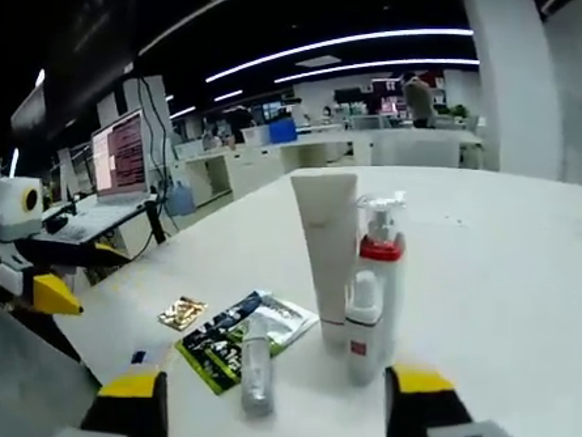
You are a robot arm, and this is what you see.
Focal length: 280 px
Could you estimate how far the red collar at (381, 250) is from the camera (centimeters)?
21.5 centimeters.
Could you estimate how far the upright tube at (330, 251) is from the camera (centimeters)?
24.9 centimeters.
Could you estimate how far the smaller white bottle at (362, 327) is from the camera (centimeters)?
20.1 centimeters.
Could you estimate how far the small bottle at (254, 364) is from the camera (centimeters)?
23.4 centimeters.
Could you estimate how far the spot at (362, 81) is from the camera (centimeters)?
514.3 centimeters.
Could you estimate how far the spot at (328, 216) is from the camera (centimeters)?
23.8 centimeters.
